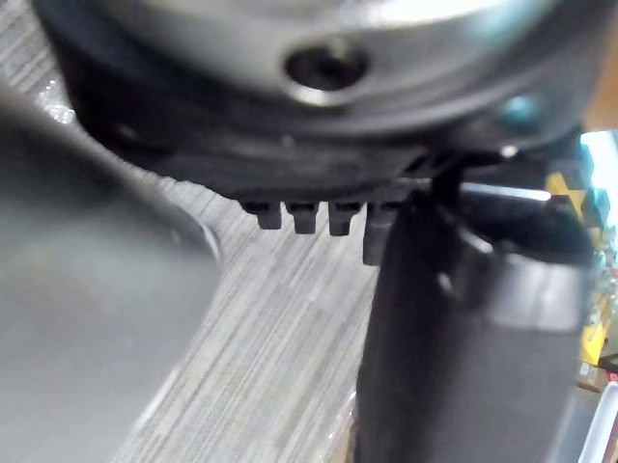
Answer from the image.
Prompt: Find the depth of point (210, 396).
(a) 1060 mm (b) 428 mm (c) 673 mm (d) 1670 mm
Response: (c)

Prompt: Tell me how far into the scene point (307, 299) sits, measured from the camera.
(a) 1408 mm (b) 763 mm
Response: (b)

Prompt: Could you estimate how far point (185, 90) is from the camera?
(a) 62 mm (b) 43 mm
Response: (b)

